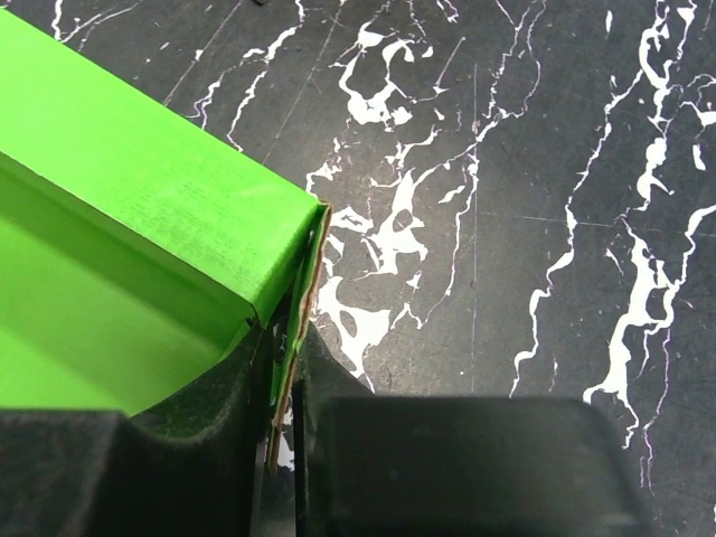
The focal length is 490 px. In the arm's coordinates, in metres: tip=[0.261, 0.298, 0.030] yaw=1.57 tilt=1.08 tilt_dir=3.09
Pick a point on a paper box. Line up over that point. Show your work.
Paper box: at (68, 246)
Spot straight below the gripper: (276, 334)
Offset right in the picture ≈ -0.070 m
Offset up in the picture ≈ 0.029 m
Picture right, in the arm's axes = (cos(yaw), sin(yaw)) = (cos(1.57), sin(1.57)) = (0.001, 1.000)
Picture up, in the arm's axes = (-sin(yaw), cos(yaw)) = (-1.000, 0.001)
Move = offset right · picture right + offset up · picture up = -0.070 · (0.001, 1.000) + 0.029 · (-1.000, 0.001) = (-0.029, -0.070) m
New position = tip + move = (0.261, 0.298) + (-0.029, -0.070) = (0.232, 0.228) m
Distance to move = √((-0.029)² + (-0.070)²) = 0.076 m
Lined up before the move (within 0.02 m)? 0.076 ≥ 0.02, so no
